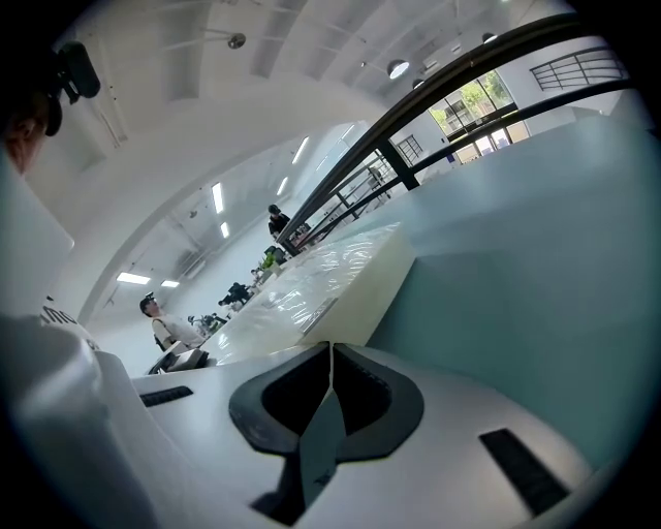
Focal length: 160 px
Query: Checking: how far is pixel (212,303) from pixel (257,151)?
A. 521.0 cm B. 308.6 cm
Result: A
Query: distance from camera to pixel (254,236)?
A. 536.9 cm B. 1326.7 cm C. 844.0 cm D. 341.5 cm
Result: A
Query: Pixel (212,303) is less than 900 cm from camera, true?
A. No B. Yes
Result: B
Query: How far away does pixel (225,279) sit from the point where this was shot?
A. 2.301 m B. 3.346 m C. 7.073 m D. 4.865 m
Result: D
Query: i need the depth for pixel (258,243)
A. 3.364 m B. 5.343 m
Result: B
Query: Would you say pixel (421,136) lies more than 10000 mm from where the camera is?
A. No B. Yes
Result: A
